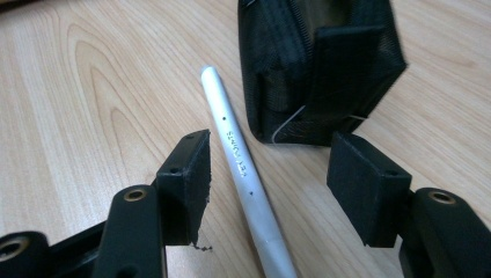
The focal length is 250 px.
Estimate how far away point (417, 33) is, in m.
0.20
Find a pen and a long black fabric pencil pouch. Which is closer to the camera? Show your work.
Pen: at (277, 263), depth: about 10.7 cm
Long black fabric pencil pouch: at (322, 63), depth: about 7.8 cm
Compare the depths: 7.8 < 10.7
Closer: long black fabric pencil pouch
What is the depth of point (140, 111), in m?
0.17
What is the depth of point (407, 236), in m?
0.07
